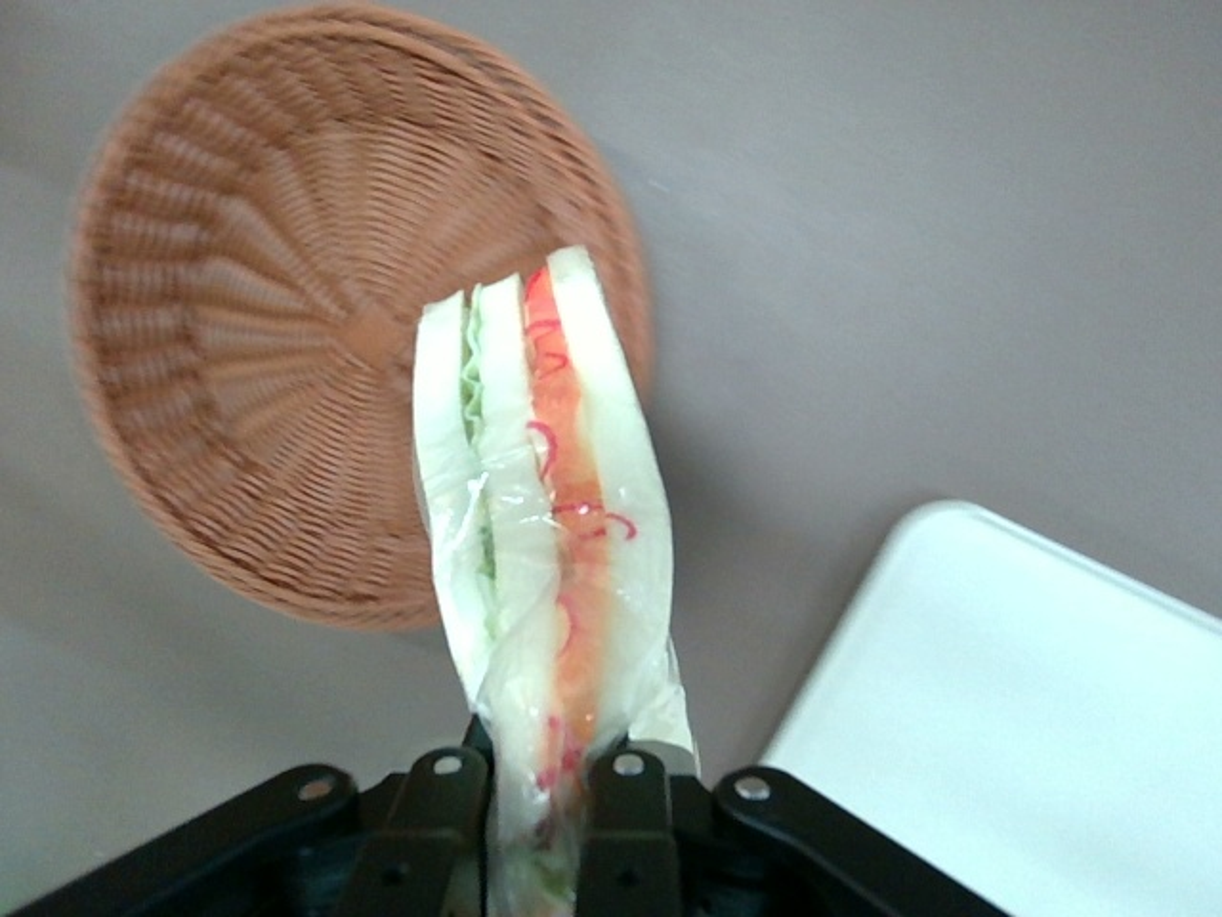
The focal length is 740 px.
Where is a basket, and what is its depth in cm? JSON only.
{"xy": [337, 167], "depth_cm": 37.9}
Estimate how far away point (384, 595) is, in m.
0.385
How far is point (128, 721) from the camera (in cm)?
47.4
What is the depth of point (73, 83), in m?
0.400
